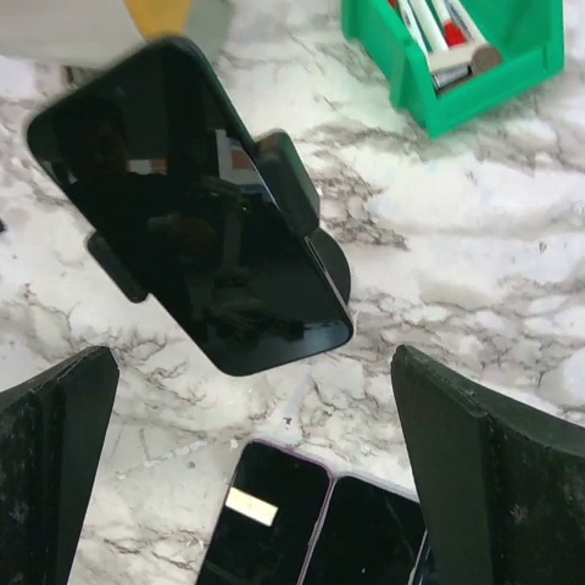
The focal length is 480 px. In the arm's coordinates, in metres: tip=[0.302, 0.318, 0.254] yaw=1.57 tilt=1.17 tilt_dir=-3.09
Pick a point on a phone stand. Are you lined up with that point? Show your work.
Phone stand: at (278, 161)
Where the gripper would land if lowered straight down: (307, 408)
Error right in the picture ≈ 0.011 m (as if seen from straight overhead; perspective puts the point's pixel left of the landing spot)
Error up in the picture ≈ 0.063 m
Picture right, in the arm's axes = (cos(yaw), sin(yaw)) = (cos(1.57), sin(1.57)) = (0.001, 1.000)
Picture up, in the arm's axes = (-sin(yaw), cos(yaw)) = (-1.000, 0.001)
Move = error right * picture right + error up * picture up = 0.011 * (0.001, 1.000) + 0.063 * (-1.000, 0.001) = (-0.063, 0.011) m
Target = tip + move = (0.302, 0.318) + (-0.063, 0.011) = (0.239, 0.329) m
Distance to move = sqrt((-0.063)^2 + 0.011^2) = 0.064 m
Lined up (within 0.02 m)? 0.064 >= 0.02, so no
